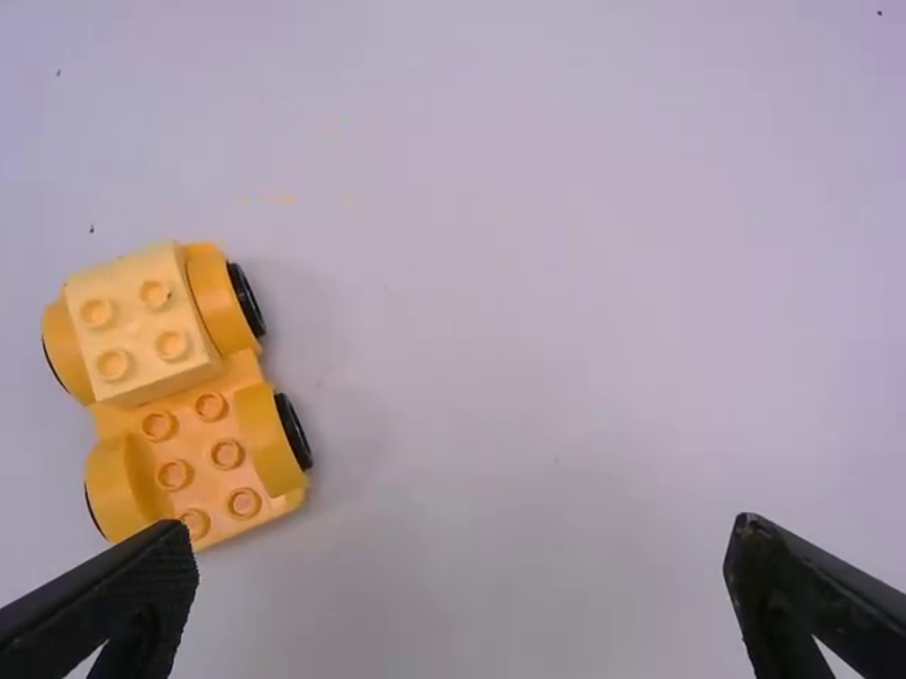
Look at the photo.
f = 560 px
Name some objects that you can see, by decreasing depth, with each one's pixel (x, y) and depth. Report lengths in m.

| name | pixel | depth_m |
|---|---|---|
| orange toy car | [160, 343] | 0.156 |
| yellow toy block | [142, 337] | 0.156 |

